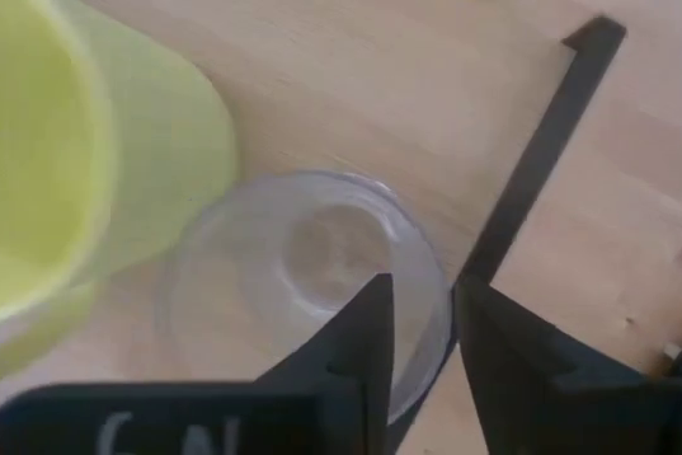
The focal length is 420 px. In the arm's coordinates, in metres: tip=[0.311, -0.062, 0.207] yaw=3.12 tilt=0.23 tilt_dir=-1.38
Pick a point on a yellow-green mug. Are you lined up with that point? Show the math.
Yellow-green mug: pixel (103, 190)
Going straight down, the gripper lands at: (426, 243)
Offset right in the picture: about -0.076 m
Offset up in the picture: about 0.028 m
Picture right, in the arm's axes = (cos(yaw), sin(yaw)) = (cos(3.12), sin(3.12)) = (-1.000, 0.022)
Picture up, in the arm's axes = (-sin(yaw), cos(yaw)) = (-0.022, -1.000)
Move = offset right * picture right + offset up * picture up = -0.076 * (-1.000, 0.022) + 0.028 * (-0.022, -1.000) = (0.075, -0.030) m
Goal = tip + move = (0.311, -0.062) + (0.075, -0.030) = (0.386, -0.092) m
Distance to move = sqrt(0.075^2 + (-0.030)^2) = 0.081 m
Lined up (within 0.02 m)? 0.081 >= 0.02, so no
